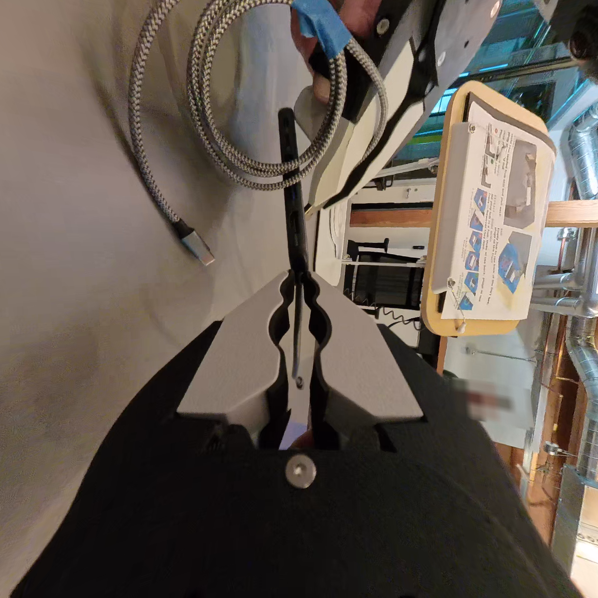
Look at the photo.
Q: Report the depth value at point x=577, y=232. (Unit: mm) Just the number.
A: 2897
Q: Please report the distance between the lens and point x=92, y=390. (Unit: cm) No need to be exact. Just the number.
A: 11
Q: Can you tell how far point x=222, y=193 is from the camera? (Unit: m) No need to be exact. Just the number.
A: 0.17
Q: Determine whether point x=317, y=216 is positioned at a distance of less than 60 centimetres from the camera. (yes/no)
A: yes
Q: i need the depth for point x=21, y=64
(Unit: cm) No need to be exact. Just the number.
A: 8
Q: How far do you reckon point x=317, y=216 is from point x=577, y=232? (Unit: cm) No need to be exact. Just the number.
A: 413
